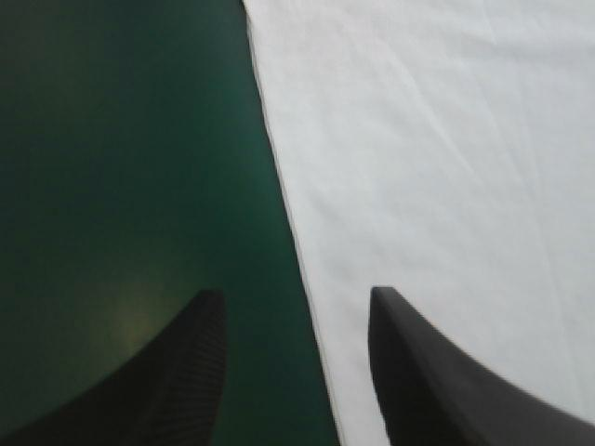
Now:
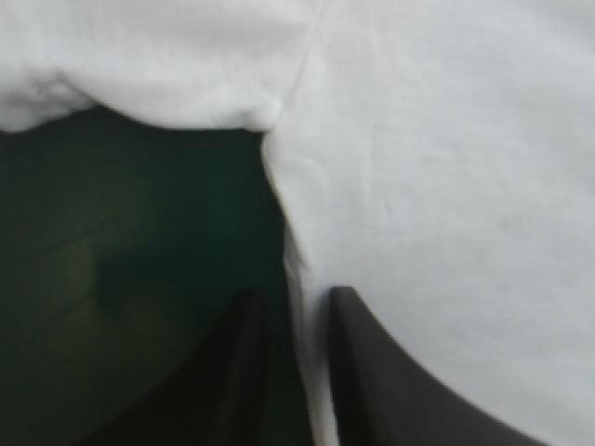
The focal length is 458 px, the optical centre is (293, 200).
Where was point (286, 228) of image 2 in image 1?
[248, 21]
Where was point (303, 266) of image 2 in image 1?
[256, 35]
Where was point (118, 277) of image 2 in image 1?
[174, 52]
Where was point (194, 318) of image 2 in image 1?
[208, 71]
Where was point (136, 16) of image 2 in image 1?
out of view
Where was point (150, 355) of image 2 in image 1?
[187, 90]
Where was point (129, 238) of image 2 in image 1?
[179, 34]
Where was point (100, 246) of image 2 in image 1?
[167, 38]
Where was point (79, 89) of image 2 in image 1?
out of view
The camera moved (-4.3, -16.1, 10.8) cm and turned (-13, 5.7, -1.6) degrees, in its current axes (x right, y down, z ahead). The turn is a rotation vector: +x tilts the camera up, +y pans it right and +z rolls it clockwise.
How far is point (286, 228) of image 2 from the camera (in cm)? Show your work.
Same point in image 1: (248, 21)
Lens distortion: small
With the camera's turn undone = (248, 21) rotated by (13, -5.7, 1.6) degrees = (200, -119)
Parallax in y = -119 − 228 = -347 px
Pixels from centre = -119 − 200 = -319 px
Depth = (focal length × move down − pixels from centre × move ahead) ÷ parallax = (458 × (-16.1) − (-319) × 10.8) ÷ (-347) = (-7373.8 − (-3445.2)) ÷ (-347) = -3928.6 ÷ (-347) = 11.3 cm
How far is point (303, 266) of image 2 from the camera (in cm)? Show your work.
Same point in image 1: (256, 35)
Lens distortion: small
With the camera's turn undone = (256, 35) rotated by (13, -5.7, 1.6) degrees = (209, -101)
Parallax in y = -101 − 266 = -367 px
Pixels from centre = -101 − 200 = -301 px
Depth = (focal length × move down − pixels from centre × move ahead) ÷ parallax = (458 × (-16.1) − (-301) × 10.8) ÷ (-367) = (-7373.8 − (-3250.8)) ÷ (-367) = -4123 ÷ (-367) = 11.2 cm
